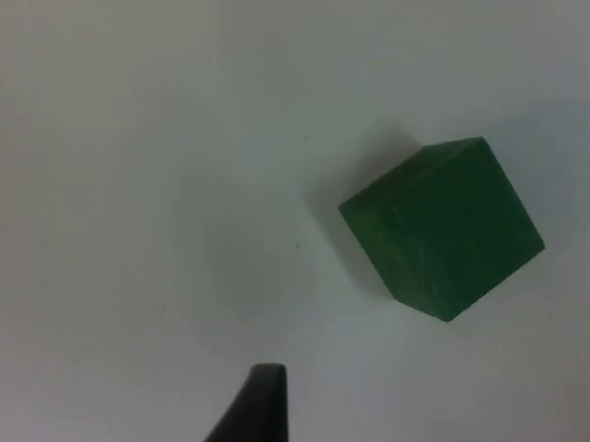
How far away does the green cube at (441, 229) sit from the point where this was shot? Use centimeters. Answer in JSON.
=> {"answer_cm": 23.2}
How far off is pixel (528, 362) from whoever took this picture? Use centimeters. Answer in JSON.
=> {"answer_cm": 29.3}
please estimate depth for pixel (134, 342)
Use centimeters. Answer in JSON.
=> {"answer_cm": 25.2}
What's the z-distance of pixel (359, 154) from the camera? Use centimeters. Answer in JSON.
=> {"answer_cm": 27.3}
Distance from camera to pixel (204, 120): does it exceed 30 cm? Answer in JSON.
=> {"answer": false}
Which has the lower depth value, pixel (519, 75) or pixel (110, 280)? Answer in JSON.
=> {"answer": "pixel (110, 280)"}
